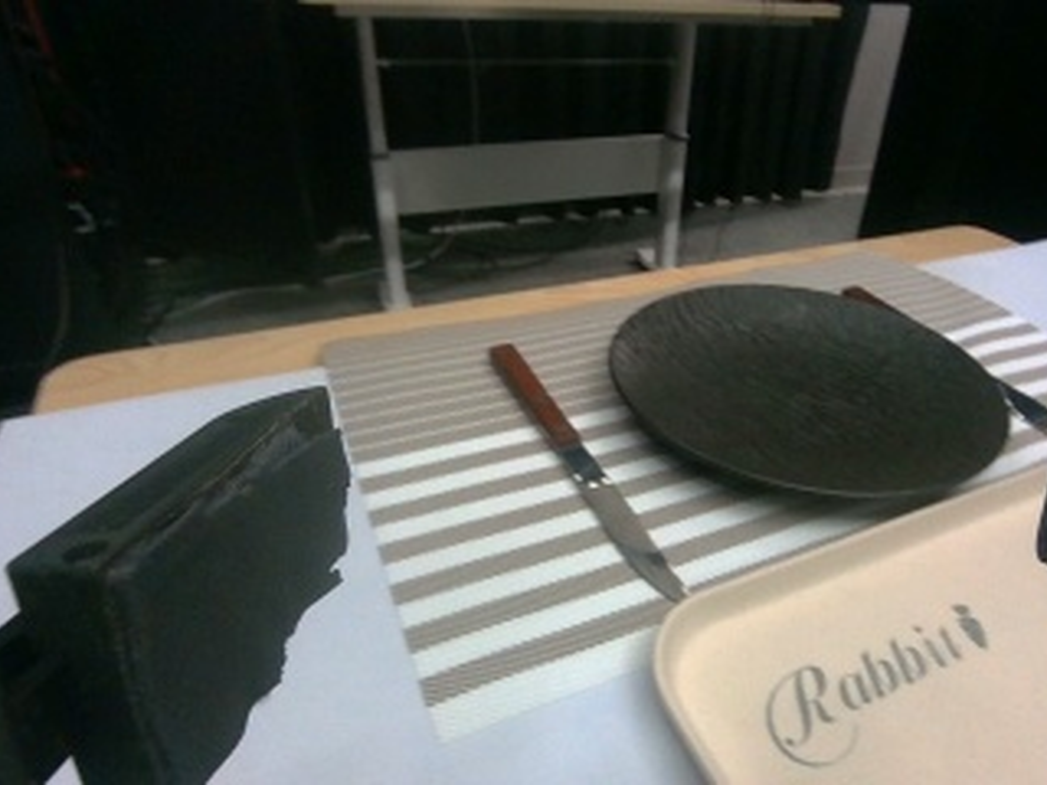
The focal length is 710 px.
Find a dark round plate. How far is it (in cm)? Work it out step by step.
Location: (809, 387)
Edge pixels: (610, 373), (1005, 408)
Size in the image = √((1005 - 610)² + (408 - 373)²) = 397 px
Actual size ≈ 20.0 cm
Distance = focal length · actual size / size in the image = 710 · 20.0 / 397 = 35.8 cm
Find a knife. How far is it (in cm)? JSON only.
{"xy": [587, 469], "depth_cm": 32.5}
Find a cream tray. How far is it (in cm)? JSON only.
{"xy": [914, 688], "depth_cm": 23.9}
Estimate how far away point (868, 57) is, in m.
2.561
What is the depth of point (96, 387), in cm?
39.5
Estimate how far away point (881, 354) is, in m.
0.415
